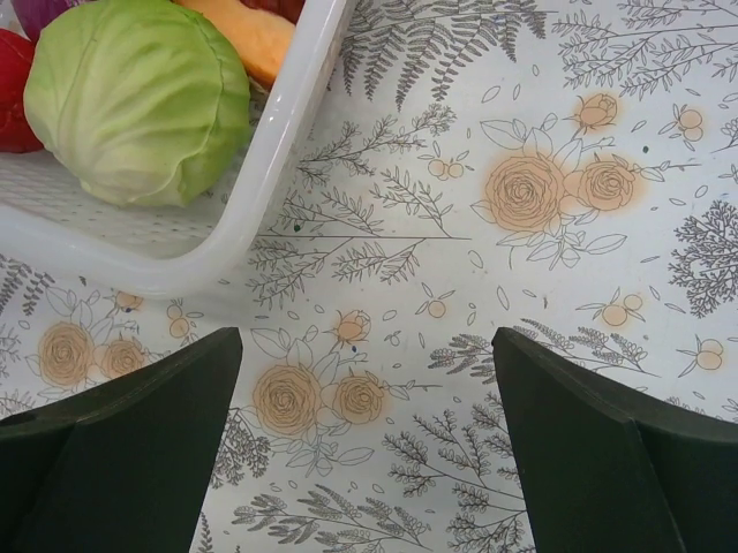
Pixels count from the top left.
**hey, could you tell me where the pale green cabbage is compared to the gripper's fingertips? i'd like x, y, z in centimetres, with the camera's axes being x right, y down, z forward.**
-9.3, -9.4, 3.3

